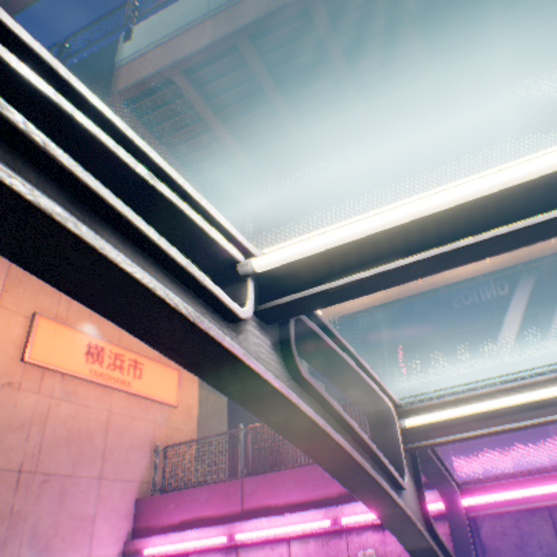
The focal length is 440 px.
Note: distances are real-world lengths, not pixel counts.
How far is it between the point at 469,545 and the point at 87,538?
7.67 meters

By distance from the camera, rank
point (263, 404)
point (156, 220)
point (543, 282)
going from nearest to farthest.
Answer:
point (156, 220)
point (263, 404)
point (543, 282)

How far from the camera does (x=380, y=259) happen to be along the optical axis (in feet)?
7.68

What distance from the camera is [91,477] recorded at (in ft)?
33.2

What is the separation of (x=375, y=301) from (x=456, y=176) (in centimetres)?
697

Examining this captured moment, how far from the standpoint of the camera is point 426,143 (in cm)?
1055

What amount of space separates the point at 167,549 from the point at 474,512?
6.61 meters

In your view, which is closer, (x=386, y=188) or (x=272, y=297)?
(x=272, y=297)

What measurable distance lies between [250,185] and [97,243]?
11541 millimetres

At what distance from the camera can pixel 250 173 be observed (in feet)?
42.7

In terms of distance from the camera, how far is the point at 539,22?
9.71 meters

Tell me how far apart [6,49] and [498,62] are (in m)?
11.4

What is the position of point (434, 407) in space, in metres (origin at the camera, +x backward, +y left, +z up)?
(-4.52, -1.70, -1.39)

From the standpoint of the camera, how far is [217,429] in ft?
63.0

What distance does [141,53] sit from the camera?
458 inches

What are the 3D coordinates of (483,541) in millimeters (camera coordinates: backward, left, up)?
(-6862, -3452, -4419)

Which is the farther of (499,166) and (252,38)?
(499,166)

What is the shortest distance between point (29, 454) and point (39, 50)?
31.1 ft

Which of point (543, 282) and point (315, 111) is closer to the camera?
point (315, 111)

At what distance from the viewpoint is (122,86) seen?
1130 centimetres

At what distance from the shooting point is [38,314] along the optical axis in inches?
403

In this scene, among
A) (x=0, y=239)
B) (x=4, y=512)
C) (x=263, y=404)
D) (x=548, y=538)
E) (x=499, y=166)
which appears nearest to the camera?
(x=0, y=239)

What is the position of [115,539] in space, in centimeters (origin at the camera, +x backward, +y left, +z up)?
(-1010, 347, -573)
